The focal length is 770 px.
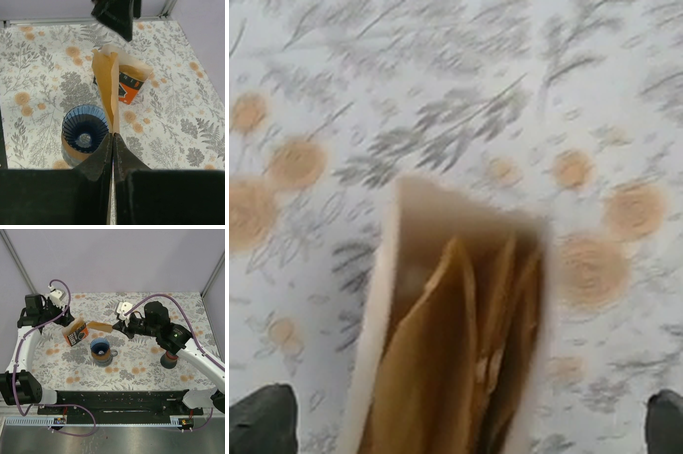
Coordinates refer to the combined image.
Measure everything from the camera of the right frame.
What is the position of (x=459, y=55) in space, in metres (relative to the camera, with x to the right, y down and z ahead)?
(0.002, -0.091, 0.427)

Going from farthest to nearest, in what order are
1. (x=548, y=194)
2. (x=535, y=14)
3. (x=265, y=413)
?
(x=535, y=14) > (x=548, y=194) > (x=265, y=413)

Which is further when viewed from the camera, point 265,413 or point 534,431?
point 534,431

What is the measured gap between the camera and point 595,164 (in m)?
0.410

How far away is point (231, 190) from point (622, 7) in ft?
0.768

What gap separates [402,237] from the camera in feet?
0.894

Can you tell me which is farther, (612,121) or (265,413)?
(612,121)

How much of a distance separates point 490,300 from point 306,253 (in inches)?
6.09

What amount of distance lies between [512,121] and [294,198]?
0.396ft

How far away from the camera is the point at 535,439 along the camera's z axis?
1.206 feet

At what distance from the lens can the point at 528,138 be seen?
41.4 cm

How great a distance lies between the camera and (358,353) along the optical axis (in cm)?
37.9

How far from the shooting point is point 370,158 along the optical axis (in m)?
0.410

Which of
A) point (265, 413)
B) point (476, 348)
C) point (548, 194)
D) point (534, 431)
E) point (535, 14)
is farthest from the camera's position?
point (535, 14)

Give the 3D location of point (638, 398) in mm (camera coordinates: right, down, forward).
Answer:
(91, 85, 374)

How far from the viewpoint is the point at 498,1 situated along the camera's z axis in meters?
0.437

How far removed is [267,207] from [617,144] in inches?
7.31

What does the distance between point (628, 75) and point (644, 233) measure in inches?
3.50

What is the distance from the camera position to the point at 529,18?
0.434 m

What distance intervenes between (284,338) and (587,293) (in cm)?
15.3

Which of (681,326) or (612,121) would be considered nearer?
(681,326)

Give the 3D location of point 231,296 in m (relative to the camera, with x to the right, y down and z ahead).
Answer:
(-0.112, 0.036, 0.388)

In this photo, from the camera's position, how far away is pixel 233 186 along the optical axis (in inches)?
15.95
